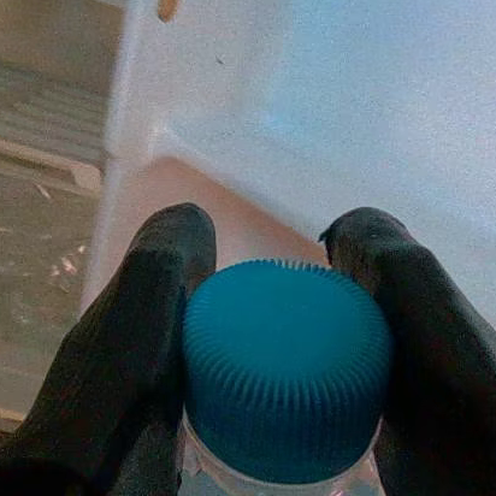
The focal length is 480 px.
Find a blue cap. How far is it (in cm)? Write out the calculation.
Location: (289, 344)
Edge pixels: (187, 372), (388, 372)
Size in pixels = 388 - 187 = 201 px
Real size ~ 2.7 cm
Depth = focal length * real size / size in pixels = 480 * 2.7 / 201 = 6.4 cm
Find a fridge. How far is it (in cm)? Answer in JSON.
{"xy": [64, 129], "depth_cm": 49.9}
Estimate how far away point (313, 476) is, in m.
0.064
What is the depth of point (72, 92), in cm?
61.1
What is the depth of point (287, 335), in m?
0.066
